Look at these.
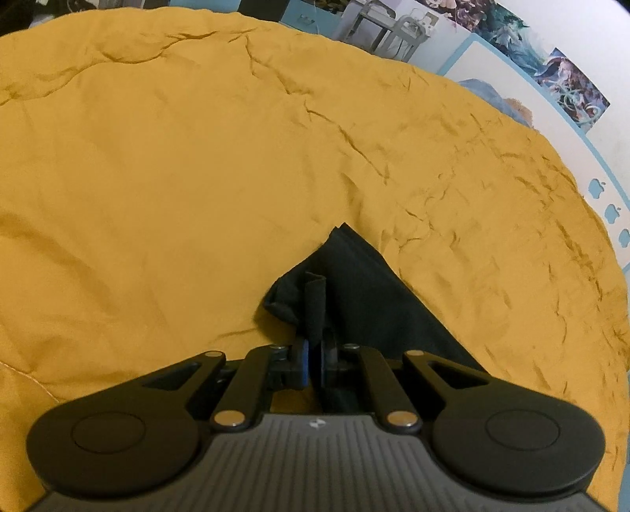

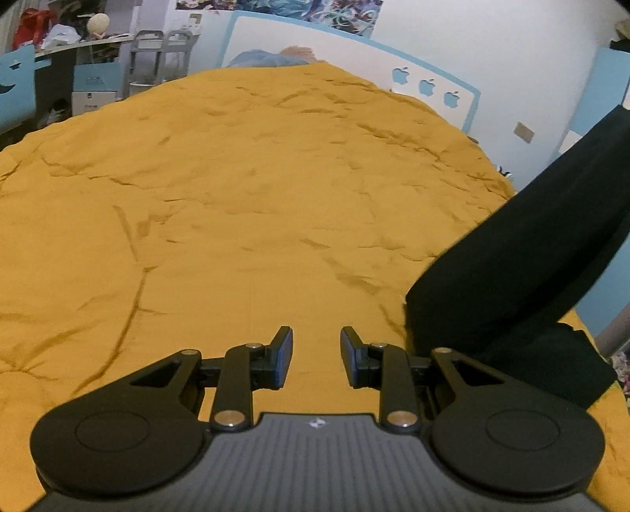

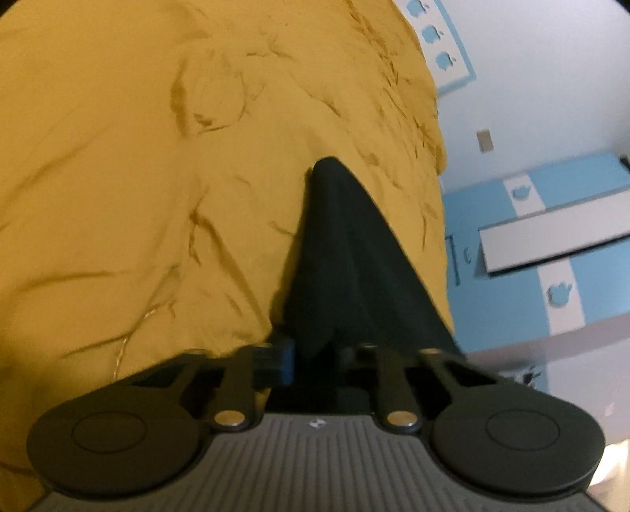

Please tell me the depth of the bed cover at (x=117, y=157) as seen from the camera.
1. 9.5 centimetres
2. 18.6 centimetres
1
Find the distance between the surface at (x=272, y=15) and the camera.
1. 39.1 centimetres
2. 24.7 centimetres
2
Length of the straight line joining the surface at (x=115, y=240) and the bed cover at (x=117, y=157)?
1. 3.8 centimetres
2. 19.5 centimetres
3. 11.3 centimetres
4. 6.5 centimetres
1
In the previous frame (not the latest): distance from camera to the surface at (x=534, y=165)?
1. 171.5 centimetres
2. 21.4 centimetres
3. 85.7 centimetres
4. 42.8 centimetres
1
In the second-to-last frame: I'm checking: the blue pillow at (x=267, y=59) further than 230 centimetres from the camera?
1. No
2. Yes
1
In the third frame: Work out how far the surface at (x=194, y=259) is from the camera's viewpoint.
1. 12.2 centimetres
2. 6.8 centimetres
1
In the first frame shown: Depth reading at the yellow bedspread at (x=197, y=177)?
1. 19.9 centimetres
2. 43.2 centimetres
1
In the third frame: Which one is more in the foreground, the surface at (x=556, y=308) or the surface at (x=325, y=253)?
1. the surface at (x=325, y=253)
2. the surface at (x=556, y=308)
1
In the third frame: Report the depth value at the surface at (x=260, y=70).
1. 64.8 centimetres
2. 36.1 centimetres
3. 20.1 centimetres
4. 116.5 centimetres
3
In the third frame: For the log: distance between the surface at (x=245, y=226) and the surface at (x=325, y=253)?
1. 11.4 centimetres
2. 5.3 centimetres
2
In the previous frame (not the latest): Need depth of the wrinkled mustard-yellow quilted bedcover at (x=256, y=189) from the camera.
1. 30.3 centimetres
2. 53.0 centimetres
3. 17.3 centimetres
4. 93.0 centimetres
2
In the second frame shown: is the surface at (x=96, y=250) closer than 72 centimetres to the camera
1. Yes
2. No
1
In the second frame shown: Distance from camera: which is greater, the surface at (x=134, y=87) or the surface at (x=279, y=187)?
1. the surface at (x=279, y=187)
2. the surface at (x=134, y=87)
2
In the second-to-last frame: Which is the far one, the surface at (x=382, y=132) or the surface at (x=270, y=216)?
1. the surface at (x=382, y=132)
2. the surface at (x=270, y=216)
1
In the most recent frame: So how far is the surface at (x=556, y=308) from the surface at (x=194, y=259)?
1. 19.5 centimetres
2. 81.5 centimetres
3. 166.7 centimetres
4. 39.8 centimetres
3
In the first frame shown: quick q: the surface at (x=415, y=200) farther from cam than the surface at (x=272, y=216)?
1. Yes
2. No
1
